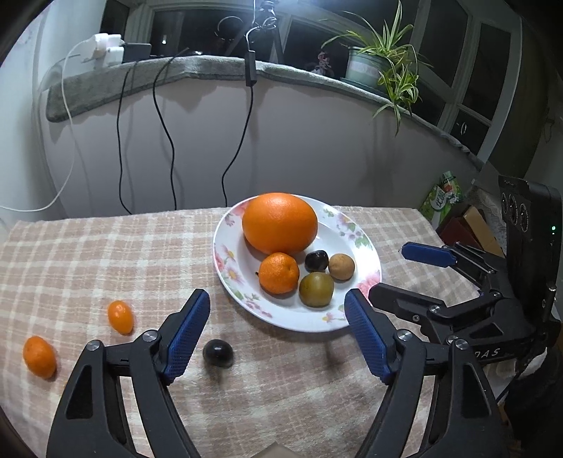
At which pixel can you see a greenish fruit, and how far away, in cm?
(316, 290), 18.3 cm

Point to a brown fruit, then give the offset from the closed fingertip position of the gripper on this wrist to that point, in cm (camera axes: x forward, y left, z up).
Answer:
(340, 267), offset (8.0, -6.4, 0.1)

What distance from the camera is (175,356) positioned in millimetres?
67

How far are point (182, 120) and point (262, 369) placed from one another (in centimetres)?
39.7

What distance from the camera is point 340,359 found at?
0.550 ft

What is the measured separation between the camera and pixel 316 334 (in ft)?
0.60

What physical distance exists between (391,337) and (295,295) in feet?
0.45

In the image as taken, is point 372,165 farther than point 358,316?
Yes

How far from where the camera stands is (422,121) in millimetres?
449

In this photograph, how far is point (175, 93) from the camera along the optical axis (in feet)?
0.94

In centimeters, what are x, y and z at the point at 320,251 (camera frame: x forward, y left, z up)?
(22.3, -4.5, -1.9)

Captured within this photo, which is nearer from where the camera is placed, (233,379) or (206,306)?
(206,306)

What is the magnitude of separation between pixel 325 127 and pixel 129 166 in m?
0.42

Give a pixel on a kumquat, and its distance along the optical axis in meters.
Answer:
(120, 316), 0.134 meters

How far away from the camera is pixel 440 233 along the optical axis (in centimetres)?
67.6

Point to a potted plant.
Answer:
(383, 68)

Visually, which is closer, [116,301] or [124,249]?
[116,301]

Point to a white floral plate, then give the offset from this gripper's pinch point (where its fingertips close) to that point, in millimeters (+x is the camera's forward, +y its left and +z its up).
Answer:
(366, 254), offset (103, -103, 12)

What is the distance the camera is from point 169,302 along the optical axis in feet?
0.57

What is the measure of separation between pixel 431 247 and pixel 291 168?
14.30 inches

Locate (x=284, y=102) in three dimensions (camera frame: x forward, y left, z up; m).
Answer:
(0.358, -0.013, 0.250)

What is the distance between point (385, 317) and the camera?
0.08m

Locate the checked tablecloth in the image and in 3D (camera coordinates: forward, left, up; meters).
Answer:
(106,254), at (0.185, 0.192, -0.023)
